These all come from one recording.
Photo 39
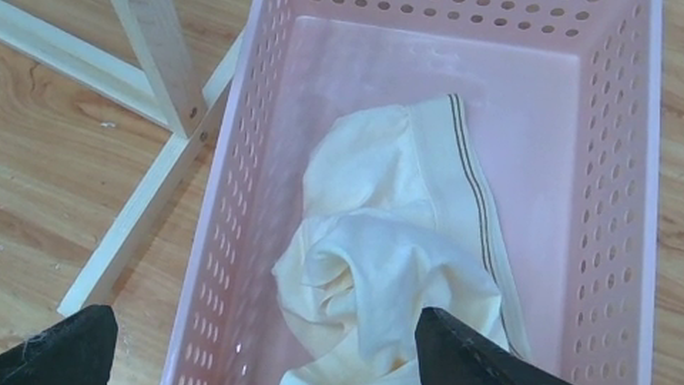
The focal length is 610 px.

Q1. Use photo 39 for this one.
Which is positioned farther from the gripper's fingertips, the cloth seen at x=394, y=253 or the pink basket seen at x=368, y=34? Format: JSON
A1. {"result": "pink basket"}

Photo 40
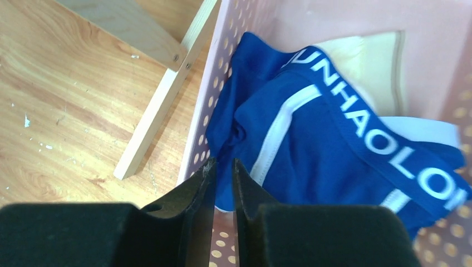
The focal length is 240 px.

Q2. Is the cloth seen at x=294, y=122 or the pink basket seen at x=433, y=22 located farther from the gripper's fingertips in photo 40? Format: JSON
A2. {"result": "pink basket"}

